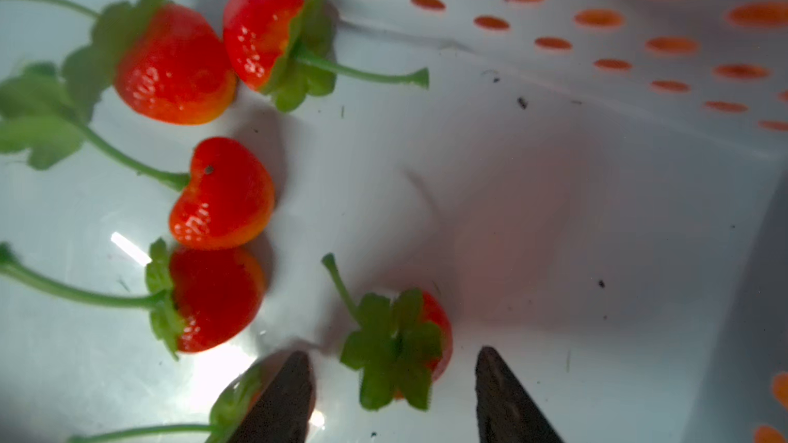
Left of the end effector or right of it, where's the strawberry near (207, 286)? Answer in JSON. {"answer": "left"}
